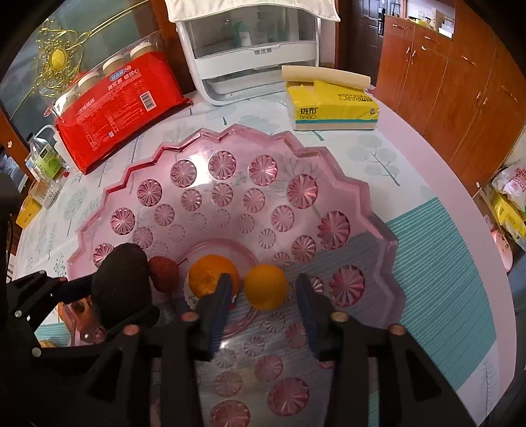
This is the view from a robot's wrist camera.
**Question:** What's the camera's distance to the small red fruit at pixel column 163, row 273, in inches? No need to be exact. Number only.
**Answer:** 6

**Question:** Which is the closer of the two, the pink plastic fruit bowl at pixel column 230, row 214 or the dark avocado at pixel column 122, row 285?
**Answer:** dark avocado

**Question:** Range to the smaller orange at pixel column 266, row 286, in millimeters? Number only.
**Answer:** 140

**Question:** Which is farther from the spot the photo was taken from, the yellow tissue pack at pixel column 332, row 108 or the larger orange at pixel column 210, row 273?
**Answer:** yellow tissue pack

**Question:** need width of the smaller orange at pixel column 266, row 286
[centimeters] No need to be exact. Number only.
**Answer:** 3

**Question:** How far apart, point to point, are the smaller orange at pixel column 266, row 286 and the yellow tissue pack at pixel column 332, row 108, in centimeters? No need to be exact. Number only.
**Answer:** 25

